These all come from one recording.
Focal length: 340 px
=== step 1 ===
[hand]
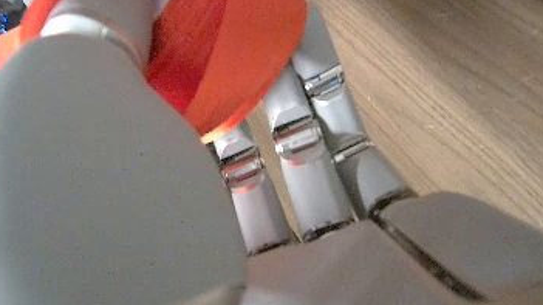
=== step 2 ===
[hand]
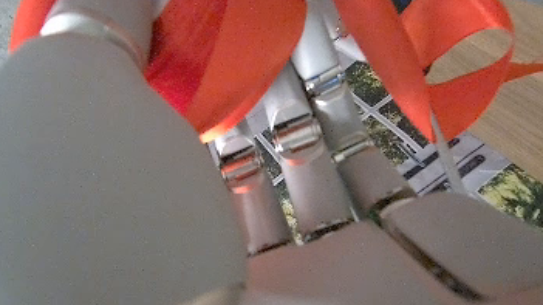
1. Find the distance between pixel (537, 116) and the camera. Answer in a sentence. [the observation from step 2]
Seen from the camera, pixel (537, 116) lies at a depth of 52.4 centimeters.
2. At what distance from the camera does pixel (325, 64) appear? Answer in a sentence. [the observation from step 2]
The distance from the camera to pixel (325, 64) is 12.8 centimeters.
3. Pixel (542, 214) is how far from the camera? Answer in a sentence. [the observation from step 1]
Seen from the camera, pixel (542, 214) lies at a depth of 28.0 centimeters.
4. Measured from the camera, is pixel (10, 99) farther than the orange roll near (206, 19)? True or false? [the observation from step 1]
False
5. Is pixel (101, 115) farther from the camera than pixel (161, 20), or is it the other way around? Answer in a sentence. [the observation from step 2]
Comparing pixel (161, 20) and pixel (101, 115), the more distant object is pixel (161, 20).
